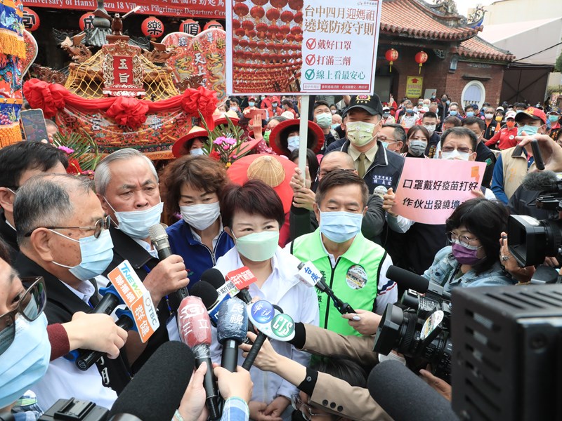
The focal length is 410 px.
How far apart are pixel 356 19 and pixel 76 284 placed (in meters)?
2.36

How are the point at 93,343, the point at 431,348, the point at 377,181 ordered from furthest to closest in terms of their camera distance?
the point at 377,181
the point at 431,348
the point at 93,343

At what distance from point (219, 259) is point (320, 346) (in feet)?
2.14

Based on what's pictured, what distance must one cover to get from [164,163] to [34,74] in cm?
238

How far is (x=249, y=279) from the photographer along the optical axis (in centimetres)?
151

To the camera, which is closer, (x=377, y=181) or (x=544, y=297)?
(x=544, y=297)

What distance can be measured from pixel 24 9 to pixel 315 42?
12951 millimetres

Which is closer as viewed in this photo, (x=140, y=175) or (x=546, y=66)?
(x=140, y=175)

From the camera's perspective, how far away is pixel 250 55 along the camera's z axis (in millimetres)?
2657

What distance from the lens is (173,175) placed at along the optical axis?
240 cm

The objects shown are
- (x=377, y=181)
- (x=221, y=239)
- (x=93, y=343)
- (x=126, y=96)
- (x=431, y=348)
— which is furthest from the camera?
(x=126, y=96)

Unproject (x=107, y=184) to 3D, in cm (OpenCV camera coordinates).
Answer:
(-91, -13, 213)

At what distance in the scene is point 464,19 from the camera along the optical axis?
1842 centimetres

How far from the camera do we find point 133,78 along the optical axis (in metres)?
5.36

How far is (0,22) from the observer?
2.61 m

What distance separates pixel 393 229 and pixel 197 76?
433 centimetres

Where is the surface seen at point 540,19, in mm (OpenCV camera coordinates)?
(20783, -15328, 32465)

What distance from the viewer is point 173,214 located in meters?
2.57

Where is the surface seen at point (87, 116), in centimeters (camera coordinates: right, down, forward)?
(-236, -114, 495)

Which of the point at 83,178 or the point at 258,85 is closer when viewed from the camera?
the point at 83,178

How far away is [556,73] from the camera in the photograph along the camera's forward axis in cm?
2995

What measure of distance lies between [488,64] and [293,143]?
1968 centimetres

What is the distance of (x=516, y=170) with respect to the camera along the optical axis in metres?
3.93
